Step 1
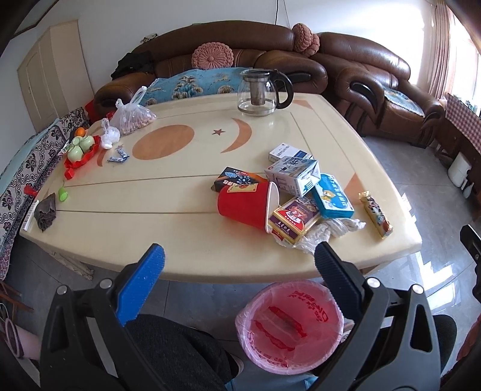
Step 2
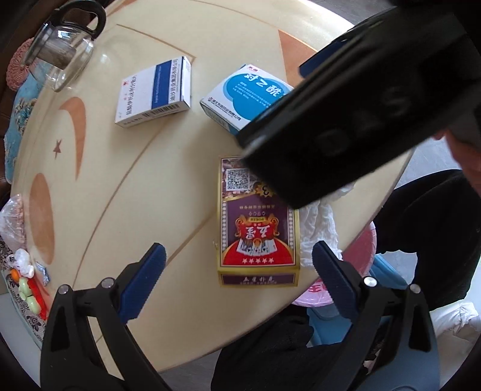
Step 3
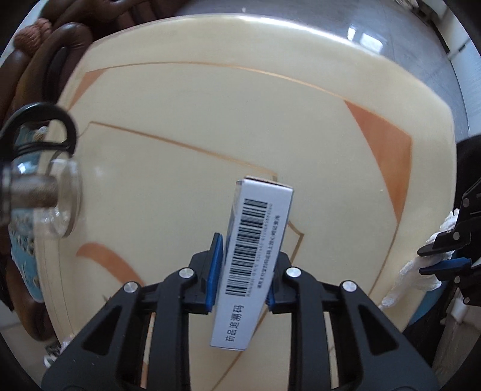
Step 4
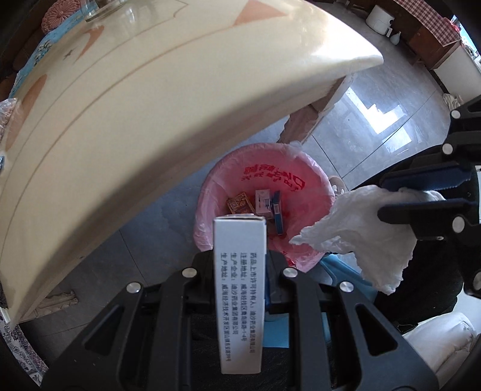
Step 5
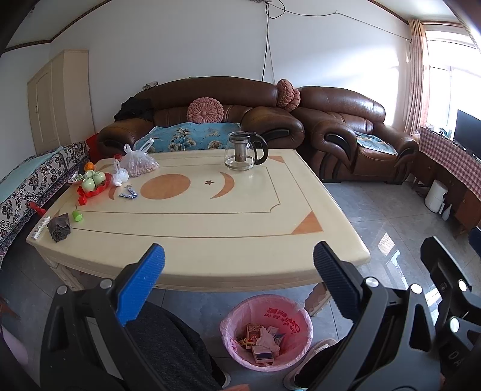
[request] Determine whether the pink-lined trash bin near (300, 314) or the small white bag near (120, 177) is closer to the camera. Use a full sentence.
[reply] In the comparison between the pink-lined trash bin near (300, 314) and the small white bag near (120, 177), the closer to the camera is the pink-lined trash bin.
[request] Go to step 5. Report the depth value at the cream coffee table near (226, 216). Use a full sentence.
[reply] In camera coordinates, the cream coffee table near (226, 216) has a depth of 0.534 m.
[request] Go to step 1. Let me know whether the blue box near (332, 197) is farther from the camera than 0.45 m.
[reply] no
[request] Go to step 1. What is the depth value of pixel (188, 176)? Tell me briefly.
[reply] The picture puts pixel (188, 176) at a depth of 0.399 m.
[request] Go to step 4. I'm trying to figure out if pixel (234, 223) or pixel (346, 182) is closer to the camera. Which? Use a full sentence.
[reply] For pixel (234, 223) versus pixel (346, 182), closer to the camera is pixel (234, 223).
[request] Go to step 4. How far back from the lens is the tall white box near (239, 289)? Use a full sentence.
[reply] The distance between the lens and the tall white box near (239, 289) is 0.062 m.
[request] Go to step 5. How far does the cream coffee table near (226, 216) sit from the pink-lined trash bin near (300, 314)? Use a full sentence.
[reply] Taking depth into account, the pink-lined trash bin near (300, 314) and the cream coffee table near (226, 216) are 0.379 m apart.
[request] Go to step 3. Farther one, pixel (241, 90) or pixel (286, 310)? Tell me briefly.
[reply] For pixel (241, 90) versus pixel (286, 310), the deeper object is pixel (241, 90).
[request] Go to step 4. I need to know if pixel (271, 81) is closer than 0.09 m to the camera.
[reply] no
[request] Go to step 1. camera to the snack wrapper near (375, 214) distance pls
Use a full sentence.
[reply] Seen from the camera, the snack wrapper near (375, 214) lies at a depth of 0.276 m.
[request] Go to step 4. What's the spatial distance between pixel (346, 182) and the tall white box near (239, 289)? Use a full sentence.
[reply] A string stretched from pixel (346, 182) to the tall white box near (239, 289) would measure 0.665 m.
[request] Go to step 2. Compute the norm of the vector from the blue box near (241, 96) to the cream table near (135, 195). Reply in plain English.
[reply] Straight-line distance, the blue box near (241, 96) to the cream table near (135, 195): 0.141 m.
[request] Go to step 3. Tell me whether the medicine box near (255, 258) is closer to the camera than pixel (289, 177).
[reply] yes
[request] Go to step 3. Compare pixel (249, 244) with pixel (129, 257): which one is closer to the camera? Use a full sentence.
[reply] Pixel (249, 244) and pixel (129, 257) differ in depth, and the closer of them is pixel (249, 244).
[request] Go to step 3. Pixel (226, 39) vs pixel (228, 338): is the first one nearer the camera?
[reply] no
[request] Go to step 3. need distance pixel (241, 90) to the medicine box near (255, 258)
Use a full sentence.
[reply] distance from pixel (241, 90) to the medicine box near (255, 258) is roughly 0.156 m
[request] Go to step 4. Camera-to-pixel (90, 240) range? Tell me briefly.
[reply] Pixel (90, 240) appears at a camera distance of 0.142 m.
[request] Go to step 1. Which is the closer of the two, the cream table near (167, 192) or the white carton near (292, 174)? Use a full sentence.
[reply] Looking at the cream table near (167, 192) and the white carton near (292, 174), what sits nearer the lens is the white carton.
